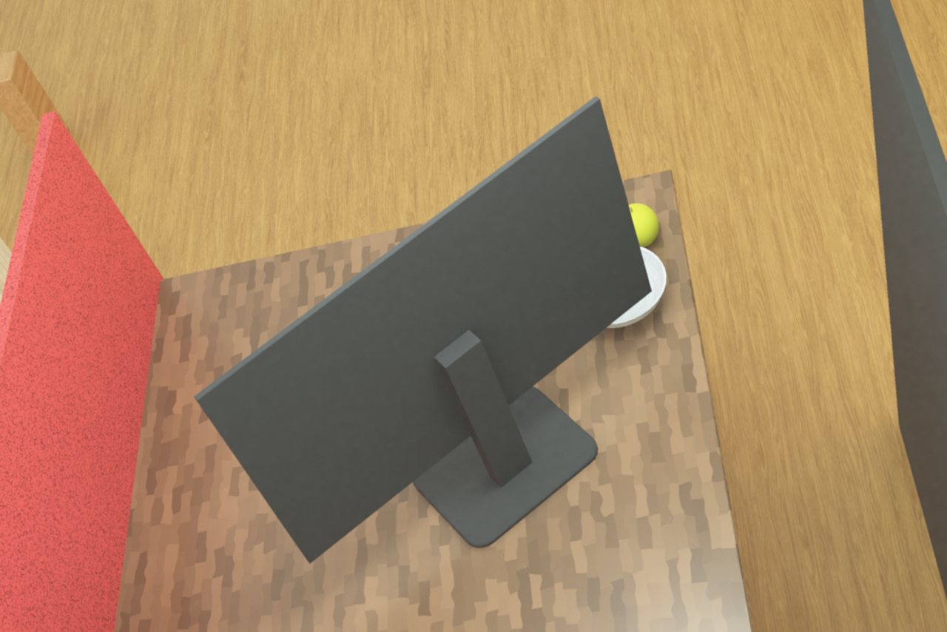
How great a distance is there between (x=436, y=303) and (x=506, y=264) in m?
0.103

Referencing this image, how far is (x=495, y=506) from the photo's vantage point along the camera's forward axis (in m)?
1.968

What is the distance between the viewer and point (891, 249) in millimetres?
2346

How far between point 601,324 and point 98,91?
261.6cm

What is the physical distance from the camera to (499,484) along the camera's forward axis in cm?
197.8

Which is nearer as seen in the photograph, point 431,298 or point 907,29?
point 431,298

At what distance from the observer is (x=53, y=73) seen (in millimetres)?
4302

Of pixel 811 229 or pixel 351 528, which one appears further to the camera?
pixel 811 229

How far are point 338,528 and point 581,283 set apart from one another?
435 millimetres

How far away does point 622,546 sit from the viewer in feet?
6.205

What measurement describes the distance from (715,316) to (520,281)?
53.93 inches

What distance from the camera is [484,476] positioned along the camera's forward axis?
2.003m

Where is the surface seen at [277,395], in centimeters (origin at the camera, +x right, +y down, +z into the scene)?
(-22.1, 8.9, 167.5)

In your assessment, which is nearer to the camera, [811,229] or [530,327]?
[530,327]

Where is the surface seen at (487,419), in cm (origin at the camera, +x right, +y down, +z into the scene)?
(1.8, 13.1, 188.7)

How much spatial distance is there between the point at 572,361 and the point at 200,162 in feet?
6.638

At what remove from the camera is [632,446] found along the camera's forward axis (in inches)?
78.04

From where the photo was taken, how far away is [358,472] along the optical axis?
1.832m

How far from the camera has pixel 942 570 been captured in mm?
2569

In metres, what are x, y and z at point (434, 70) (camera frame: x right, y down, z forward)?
(-0.101, -0.636, 3.859)

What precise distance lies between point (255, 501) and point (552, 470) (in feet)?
1.408

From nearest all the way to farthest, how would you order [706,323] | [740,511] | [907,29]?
[740,511]
[706,323]
[907,29]

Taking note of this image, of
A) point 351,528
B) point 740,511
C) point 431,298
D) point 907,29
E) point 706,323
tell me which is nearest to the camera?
point 431,298
